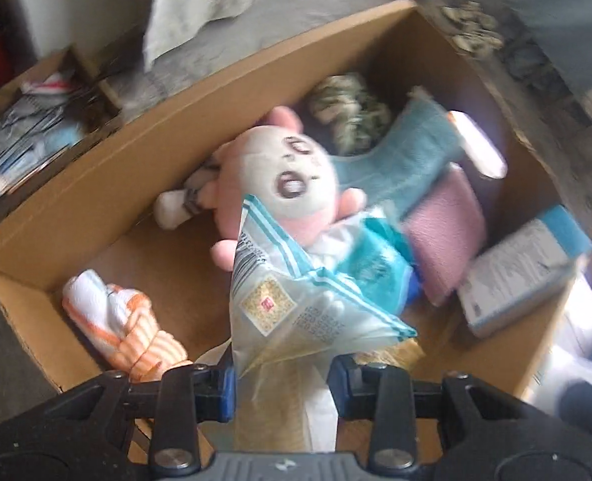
What depth does the camera see the pink cloth near (x=451, y=231) at?

roughly 317 millimeters

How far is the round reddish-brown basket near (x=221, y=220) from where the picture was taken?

not visible

How far back from the lens is the pink plush doll near (x=282, y=172)?

roughly 236 millimeters

Estimate how far from the lens the green scrunchie near (x=351, y=112) is.

roughly 302 millimeters

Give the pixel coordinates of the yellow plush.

no yellow plush in this image

